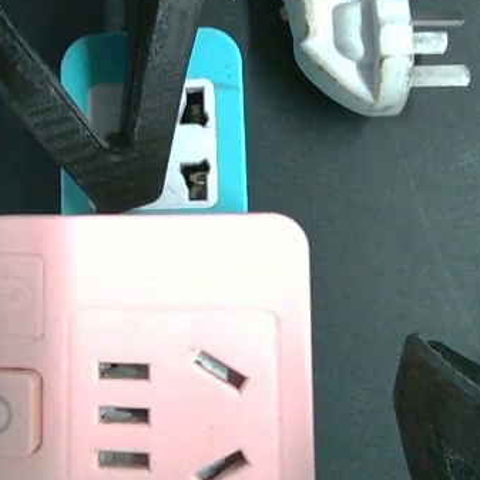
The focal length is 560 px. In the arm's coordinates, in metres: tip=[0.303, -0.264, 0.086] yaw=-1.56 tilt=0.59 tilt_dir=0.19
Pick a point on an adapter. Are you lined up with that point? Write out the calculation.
Adapter: pixel (113, 376)
Spot straight below the gripper: (173, 371)
Gap right in the image ≈ -0.007 m
Gap up in the image ≈ 0.002 m
Image right, in the arm's axes = (cos(yaw), sin(yaw)) = (cos(-1.56), sin(-1.56)) = (0.011, -1.000)
Image up, in the arm's axes = (-sin(yaw), cos(yaw)) = (1.000, 0.011)
Move = gap right * image right + gap up * image up = -0.007 * (0.011, -1.000) + 0.002 * (1.000, 0.011) = (0.002, 0.007) m
New position = tip + move = (0.303, -0.264) + (0.002, 0.007) = (0.305, -0.257) m
Length of the move = sqrt(0.002^2 + 0.007^2) = 0.007 m
Lined up (within 0.02 m)? 0.007 < 0.02, so yes
